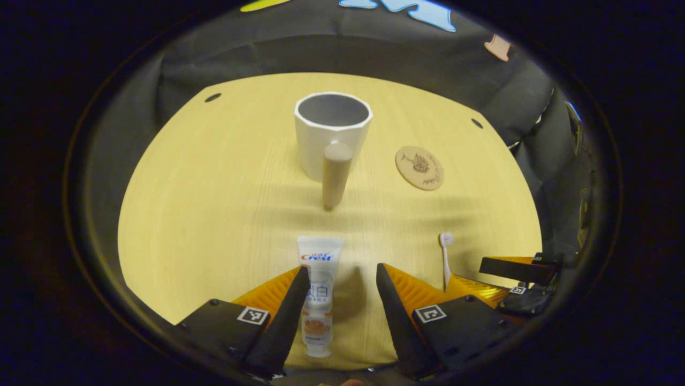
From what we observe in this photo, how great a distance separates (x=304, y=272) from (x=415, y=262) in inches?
5.69

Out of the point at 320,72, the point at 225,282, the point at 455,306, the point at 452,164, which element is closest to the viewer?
the point at 455,306

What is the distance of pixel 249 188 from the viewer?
0.684 feet

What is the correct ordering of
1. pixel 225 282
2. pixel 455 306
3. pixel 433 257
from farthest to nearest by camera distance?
pixel 433 257
pixel 225 282
pixel 455 306

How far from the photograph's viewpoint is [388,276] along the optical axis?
11.8 cm

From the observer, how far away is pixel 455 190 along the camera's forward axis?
0.855ft

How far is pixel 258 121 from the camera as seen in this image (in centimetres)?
26.7

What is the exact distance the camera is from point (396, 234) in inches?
8.33

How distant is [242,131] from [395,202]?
29.7 centimetres

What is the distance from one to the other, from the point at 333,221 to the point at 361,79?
19.24 inches

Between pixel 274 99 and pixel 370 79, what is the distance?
32.1 cm

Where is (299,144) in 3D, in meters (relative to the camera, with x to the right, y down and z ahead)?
(-0.051, -0.073, 0.191)

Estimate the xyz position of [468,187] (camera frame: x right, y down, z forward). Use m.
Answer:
(0.246, -0.023, 0.269)

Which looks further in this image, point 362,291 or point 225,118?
point 225,118

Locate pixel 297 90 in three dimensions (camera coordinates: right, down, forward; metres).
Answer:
(-0.111, -0.300, 0.331)

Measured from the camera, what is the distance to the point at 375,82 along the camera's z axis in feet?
1.33

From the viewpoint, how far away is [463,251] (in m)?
0.21

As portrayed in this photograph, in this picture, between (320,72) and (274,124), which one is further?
(320,72)

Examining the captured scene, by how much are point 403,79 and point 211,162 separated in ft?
2.02

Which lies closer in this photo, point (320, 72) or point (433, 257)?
point (433, 257)

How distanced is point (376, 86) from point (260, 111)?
0.34 m

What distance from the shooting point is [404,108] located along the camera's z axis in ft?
1.15

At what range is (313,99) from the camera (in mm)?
171
